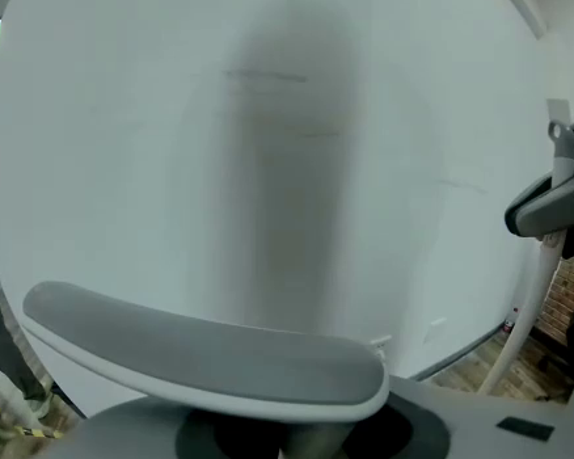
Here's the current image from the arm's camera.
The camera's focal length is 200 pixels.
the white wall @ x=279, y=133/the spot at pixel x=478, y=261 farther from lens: The spot at pixel x=478, y=261
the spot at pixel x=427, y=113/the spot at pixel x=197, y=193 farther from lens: The spot at pixel x=427, y=113
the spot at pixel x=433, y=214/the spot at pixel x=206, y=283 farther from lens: The spot at pixel x=433, y=214
